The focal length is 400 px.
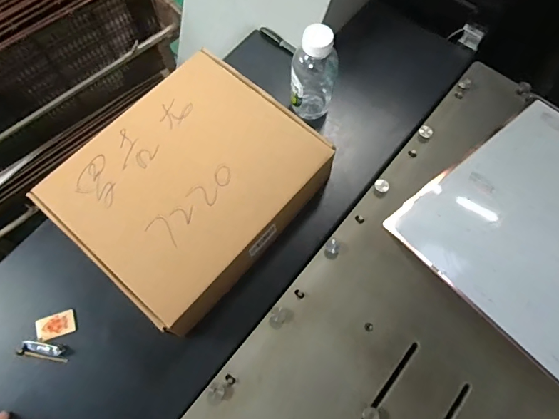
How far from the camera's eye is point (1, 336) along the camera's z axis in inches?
21.17

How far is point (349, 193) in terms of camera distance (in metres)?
0.622

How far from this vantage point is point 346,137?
653 mm

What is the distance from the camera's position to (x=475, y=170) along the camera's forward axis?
1.996 feet

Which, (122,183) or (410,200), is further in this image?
(410,200)

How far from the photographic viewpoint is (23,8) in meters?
0.793

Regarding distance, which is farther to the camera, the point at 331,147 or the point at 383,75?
the point at 383,75

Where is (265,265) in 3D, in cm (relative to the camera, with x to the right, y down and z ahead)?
(-2.0, 7.9, 56.9)

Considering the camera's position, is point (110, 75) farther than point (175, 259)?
Yes

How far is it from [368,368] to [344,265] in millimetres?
134

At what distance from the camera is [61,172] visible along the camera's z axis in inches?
21.17

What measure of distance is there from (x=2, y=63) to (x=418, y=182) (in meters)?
0.784

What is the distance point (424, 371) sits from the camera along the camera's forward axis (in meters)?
0.511

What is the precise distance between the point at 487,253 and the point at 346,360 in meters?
0.243

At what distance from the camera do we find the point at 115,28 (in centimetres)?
86.4

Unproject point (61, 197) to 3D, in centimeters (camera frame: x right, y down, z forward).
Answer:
(-28.3, -1.6, 52.3)

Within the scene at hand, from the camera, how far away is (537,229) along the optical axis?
56.4cm

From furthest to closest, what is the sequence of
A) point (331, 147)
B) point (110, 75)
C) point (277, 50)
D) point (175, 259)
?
point (110, 75), point (277, 50), point (331, 147), point (175, 259)

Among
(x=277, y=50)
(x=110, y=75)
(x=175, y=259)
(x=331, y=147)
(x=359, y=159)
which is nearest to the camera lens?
(x=175, y=259)

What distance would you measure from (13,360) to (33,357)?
2.5 centimetres

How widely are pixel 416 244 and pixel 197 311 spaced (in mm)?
311

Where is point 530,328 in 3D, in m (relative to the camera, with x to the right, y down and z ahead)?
(0.320, 0.152, 0.513)

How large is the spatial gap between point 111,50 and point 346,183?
0.626 meters
